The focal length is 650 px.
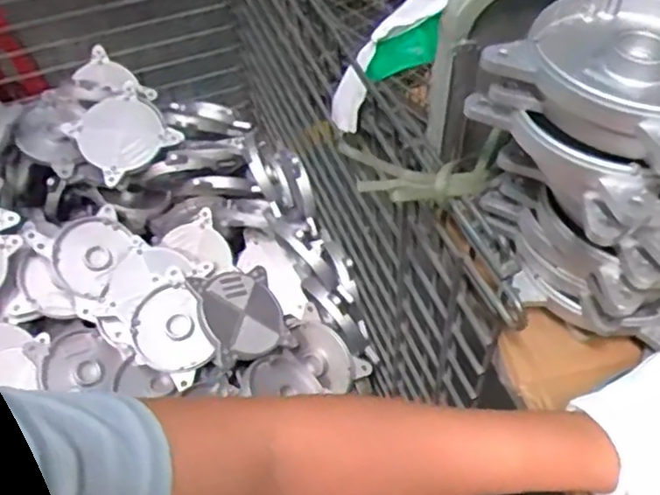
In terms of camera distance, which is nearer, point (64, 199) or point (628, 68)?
point (628, 68)

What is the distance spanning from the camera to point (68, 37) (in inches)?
43.63

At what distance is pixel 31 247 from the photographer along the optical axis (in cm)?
102.0

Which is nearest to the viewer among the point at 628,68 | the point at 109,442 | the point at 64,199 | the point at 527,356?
the point at 109,442

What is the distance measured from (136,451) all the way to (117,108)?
85.8cm

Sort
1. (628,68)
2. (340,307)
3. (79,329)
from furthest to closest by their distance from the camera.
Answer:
(79,329)
(340,307)
(628,68)

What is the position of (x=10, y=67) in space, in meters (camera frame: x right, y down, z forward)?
(-0.532, -0.299, 1.089)

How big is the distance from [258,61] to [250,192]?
0.286 meters

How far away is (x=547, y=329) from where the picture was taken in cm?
53.6

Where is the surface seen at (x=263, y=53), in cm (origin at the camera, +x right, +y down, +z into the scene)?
(-11.4, -33.4, 112.7)

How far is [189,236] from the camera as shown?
103.9 centimetres

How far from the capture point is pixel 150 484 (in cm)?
30.9

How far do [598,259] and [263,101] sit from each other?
96.6 centimetres

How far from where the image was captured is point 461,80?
0.529 meters

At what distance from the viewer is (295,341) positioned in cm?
101.1

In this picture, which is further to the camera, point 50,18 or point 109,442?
point 50,18

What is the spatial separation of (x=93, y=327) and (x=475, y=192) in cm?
69.7

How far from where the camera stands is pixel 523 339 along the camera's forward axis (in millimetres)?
530

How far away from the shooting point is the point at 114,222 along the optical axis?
3.567 ft

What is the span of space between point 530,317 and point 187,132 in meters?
0.770

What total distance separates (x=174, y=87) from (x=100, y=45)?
0.581 ft

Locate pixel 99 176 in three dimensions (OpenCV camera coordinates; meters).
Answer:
(-0.374, -0.116, 1.063)

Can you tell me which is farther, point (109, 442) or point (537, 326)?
point (537, 326)
